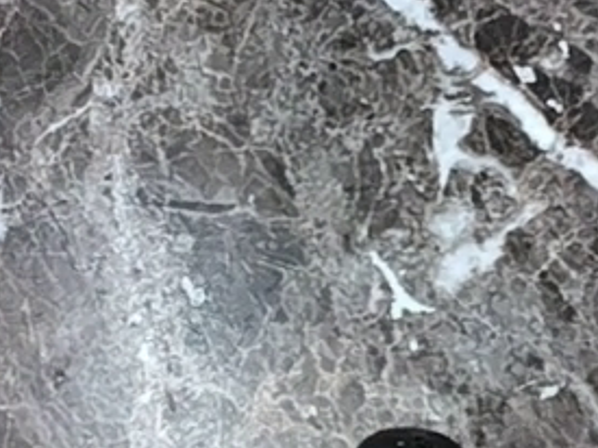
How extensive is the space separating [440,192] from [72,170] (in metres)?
0.094

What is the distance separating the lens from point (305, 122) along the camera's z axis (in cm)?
17.1

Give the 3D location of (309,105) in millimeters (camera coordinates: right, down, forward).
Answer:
(2, -28, 173)

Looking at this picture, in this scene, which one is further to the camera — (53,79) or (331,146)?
(53,79)

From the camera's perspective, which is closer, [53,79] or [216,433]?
[216,433]

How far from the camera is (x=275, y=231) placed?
16.5 cm

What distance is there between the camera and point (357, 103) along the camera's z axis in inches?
6.65

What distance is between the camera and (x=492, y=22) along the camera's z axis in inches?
6.52

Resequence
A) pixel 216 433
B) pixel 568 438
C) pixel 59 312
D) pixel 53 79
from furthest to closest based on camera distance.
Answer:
pixel 53 79, pixel 59 312, pixel 216 433, pixel 568 438

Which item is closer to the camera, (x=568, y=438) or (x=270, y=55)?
(x=568, y=438)

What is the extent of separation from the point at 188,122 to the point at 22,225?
52 mm

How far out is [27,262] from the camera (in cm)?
18.2

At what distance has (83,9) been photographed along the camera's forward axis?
205 mm

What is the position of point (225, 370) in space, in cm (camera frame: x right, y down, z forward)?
(-1.6, 3.1, 15.8)

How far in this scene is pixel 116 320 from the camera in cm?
16.9

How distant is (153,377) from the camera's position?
16.2 cm

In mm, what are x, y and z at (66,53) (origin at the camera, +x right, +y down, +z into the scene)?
(-67, -47, 201)

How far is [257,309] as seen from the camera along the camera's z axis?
0.526 ft

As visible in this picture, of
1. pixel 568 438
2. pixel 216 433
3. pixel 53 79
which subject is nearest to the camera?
pixel 568 438

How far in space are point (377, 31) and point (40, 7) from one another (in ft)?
0.349

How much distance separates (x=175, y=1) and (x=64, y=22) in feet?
0.120
